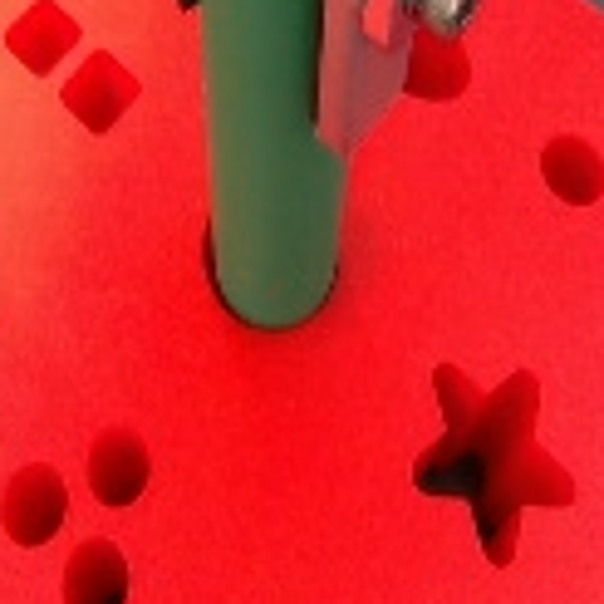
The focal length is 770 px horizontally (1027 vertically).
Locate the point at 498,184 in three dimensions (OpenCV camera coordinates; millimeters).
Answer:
(54, -25, 215)

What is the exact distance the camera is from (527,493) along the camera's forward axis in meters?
0.203

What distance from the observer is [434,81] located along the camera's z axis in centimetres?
25.1

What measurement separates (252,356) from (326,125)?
69 mm

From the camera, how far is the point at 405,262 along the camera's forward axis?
204mm

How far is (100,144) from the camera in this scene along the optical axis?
0.683ft

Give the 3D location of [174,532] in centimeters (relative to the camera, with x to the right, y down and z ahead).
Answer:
(-2.9, 3.9, 17.6)

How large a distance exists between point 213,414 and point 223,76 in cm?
7.0

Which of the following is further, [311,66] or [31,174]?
[31,174]

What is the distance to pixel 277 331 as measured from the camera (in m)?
0.194

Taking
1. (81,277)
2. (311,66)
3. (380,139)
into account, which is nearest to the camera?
(311,66)

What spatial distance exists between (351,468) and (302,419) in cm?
1.4

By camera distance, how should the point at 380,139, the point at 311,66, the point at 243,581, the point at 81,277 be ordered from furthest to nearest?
1. the point at 380,139
2. the point at 81,277
3. the point at 243,581
4. the point at 311,66

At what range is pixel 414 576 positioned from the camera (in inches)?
7.02

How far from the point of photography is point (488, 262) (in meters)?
0.206

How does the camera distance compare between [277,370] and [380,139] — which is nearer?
[277,370]

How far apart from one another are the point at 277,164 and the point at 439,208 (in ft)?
0.240

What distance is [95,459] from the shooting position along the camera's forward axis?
18.4cm

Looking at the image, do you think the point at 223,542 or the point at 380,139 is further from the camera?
the point at 380,139

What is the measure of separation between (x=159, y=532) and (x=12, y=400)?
43 millimetres

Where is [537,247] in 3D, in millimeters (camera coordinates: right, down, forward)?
(62, -11, 209)

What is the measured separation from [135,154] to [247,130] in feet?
0.238

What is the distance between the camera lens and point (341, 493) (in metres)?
0.183
